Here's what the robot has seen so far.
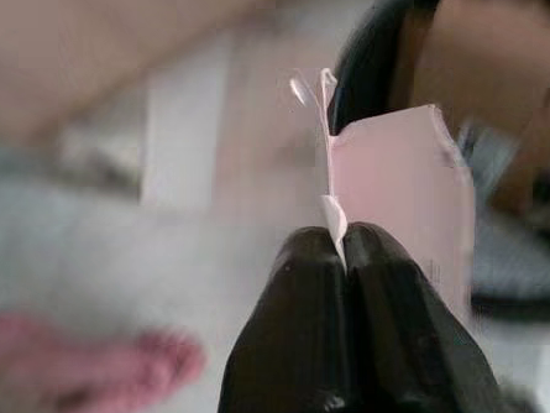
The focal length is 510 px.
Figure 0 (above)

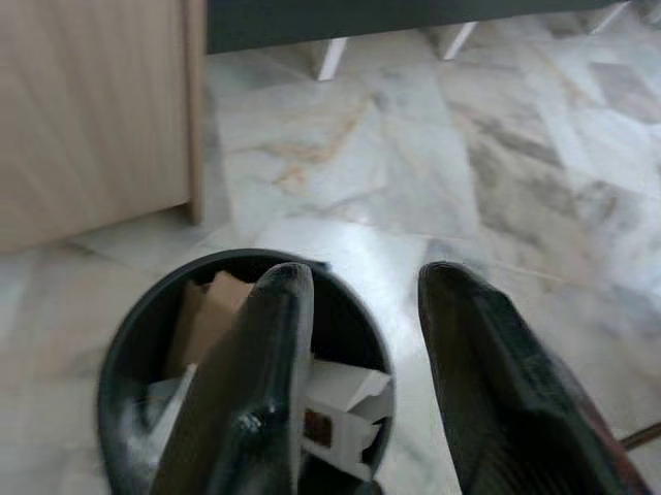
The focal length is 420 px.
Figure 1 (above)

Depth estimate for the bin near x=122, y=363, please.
39.8 centimeters
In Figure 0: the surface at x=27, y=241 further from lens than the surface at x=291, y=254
yep
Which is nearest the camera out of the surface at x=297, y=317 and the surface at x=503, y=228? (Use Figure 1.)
the surface at x=297, y=317
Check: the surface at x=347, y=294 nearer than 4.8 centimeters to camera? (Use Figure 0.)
nope
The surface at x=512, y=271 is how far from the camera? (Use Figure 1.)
91.3 centimeters
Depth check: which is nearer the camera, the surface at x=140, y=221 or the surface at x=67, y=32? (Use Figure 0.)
the surface at x=67, y=32
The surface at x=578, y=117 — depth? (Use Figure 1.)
120.2 centimeters
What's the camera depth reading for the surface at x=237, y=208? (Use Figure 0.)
68.5 centimeters
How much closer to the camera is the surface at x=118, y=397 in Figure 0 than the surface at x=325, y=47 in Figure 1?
27.3 centimeters
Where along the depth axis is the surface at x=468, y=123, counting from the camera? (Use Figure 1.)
106.1 centimeters
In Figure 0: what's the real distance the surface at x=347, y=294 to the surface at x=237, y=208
61.5 centimeters
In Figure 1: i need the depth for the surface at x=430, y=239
88.8 centimeters
